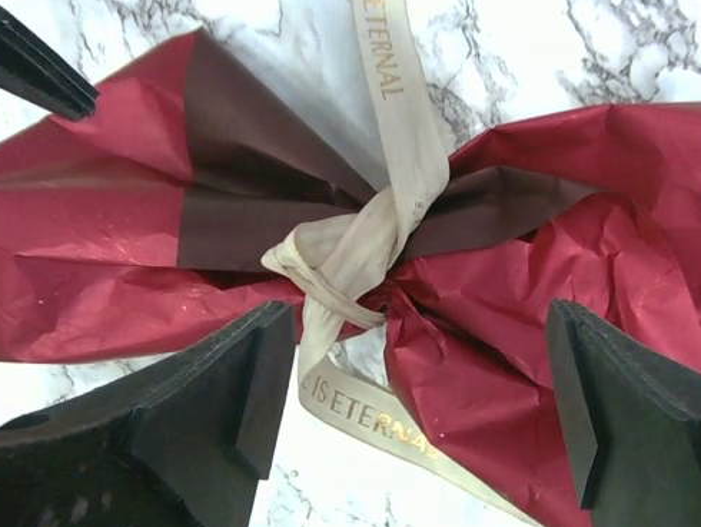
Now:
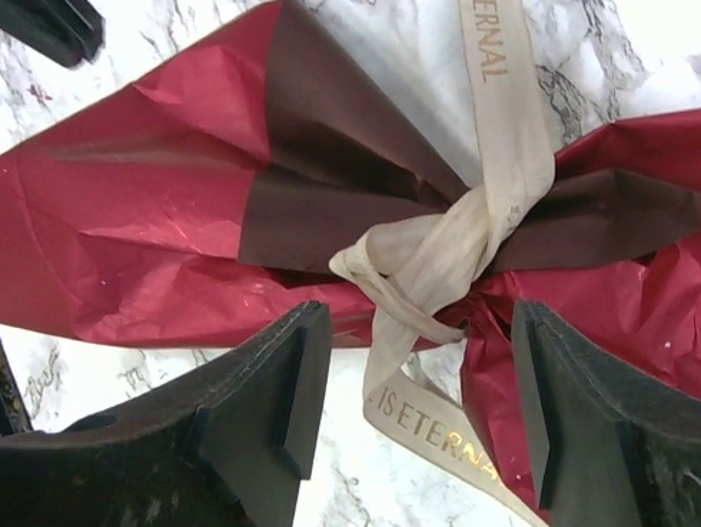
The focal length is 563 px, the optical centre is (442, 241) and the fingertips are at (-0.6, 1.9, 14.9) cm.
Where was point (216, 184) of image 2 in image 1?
[149, 201]
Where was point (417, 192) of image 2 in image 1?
[332, 198]
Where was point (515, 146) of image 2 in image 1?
[415, 152]
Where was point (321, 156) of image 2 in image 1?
[242, 173]
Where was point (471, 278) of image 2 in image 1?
[386, 267]
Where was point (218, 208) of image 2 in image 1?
[152, 223]
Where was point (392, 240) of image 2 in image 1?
[315, 236]
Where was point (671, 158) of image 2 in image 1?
[542, 153]
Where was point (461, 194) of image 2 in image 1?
[371, 196]
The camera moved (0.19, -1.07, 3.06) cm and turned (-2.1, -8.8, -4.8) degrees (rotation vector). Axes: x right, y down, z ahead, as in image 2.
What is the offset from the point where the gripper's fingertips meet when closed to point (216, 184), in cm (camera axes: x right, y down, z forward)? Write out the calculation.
Same point in image 1: (149, 201)
Lens distortion: small
With the camera's turn undone = (149, 201) rotated by (2.1, 8.8, 4.8) degrees = (255, 164)
Parallax in x = 255 - 216 = 39 px
Pixels from centre = 255 - 442 = -187 px
Depth = (focal length * move right - pixels from centre * move ahead) / parallax = (563 * 0.19 - (-187) * 3.06) / 39 = (106.97 - (-572.22)) / 39 = 679.19 / 39 = 17.4 cm
Right of the camera = (x - centre x) * depth / focal length = (216 - 442) * 17.4 / 563 = -7.0 cm
Down from the camera = (y - centre y) * depth / focal length = (184 - 241) * 17.4 / 563 = -1.8 cm
From the fingertips = (right, down, depth) - fingertips = (-7.0, -1.8, 17.4) - (-0.6, 1.9, 14.9) = (-6.4, -3.7, 2.5) cm
Between the fingers? no
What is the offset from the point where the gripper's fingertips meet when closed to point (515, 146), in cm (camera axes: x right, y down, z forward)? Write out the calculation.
Same point in image 1: (415, 152)
Lens distortion: small
With the camera's turn undone = (415, 152) rotated by (2.1, 8.8, 4.8) degrees = (510, 132)
Parallax in y = 132 - 146 = -14 px
Pixels from centre = 132 - 241 = -109 px
Depth = (focal length * move down - pixels from centre * move ahead) / parallax = (563 * (-1.07) - (-109) * 3.06) / (-14) = (-602.41 - (-333.54)) / (-14) = -268.87 / (-14) = 19.2 cm
Right of the camera = (x - centre x) * depth / focal length = (515 - 442) * 19.2 / 563 = 2.5 cm
Down from the camera = (y - centre y) * depth / focal length = (146 - 241) * 19.2 / 563 = -3.2 cm
From the fingertips = (right, down, depth) - fingertips = (2.5, -3.2, 19.2) - (-0.6, 1.9, 14.9) = (3.1, -5.1, 4.3) cm
Between the fingers? no
